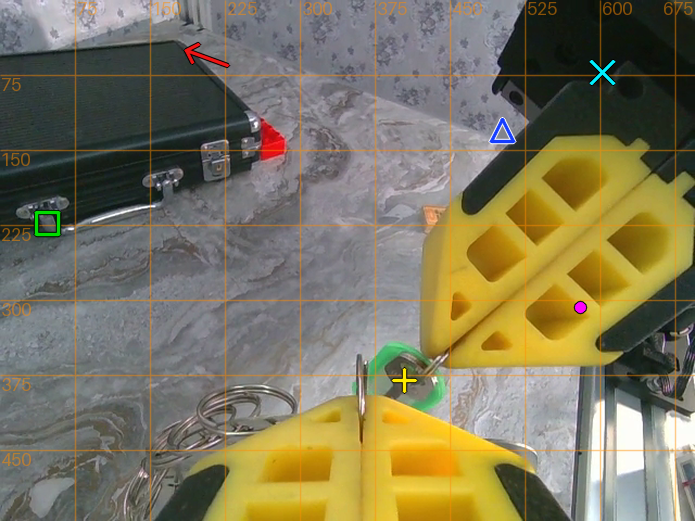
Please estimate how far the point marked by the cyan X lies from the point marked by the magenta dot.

About 6.0 cm, straight-line.

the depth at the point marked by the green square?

33.7 cm.

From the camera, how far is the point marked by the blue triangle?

The depth is 67.4 cm.

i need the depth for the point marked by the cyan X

Maybe 10.6 cm.

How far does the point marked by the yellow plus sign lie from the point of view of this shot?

Roughly 11.3 cm from the viewpoint.

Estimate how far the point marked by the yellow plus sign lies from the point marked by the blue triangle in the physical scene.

About 64.9 cm, straight-line.

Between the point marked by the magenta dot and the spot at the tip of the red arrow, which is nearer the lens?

The point marked by the magenta dot is closer to the camera.

